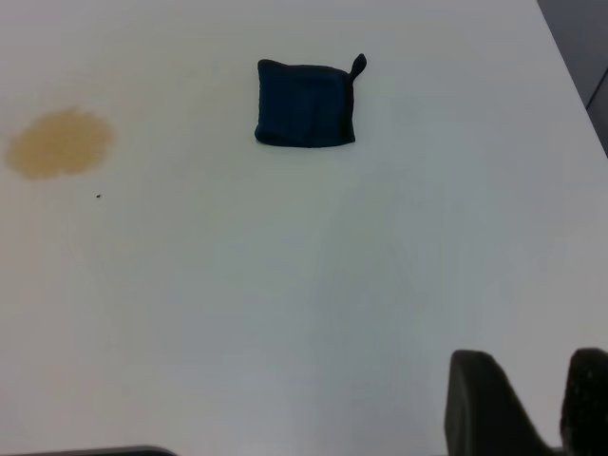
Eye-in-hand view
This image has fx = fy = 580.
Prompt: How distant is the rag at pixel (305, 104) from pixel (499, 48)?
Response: ~24.8 cm

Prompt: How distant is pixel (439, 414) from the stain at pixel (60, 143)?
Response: ~45.9 cm

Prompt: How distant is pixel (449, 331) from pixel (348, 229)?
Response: ~13.3 cm

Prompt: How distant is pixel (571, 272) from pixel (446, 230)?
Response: ~11.5 cm

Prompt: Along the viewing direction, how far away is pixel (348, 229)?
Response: It's roughly 55.4 cm from the lens.

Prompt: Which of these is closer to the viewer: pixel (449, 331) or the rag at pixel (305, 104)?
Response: The nearer one is pixel (449, 331).

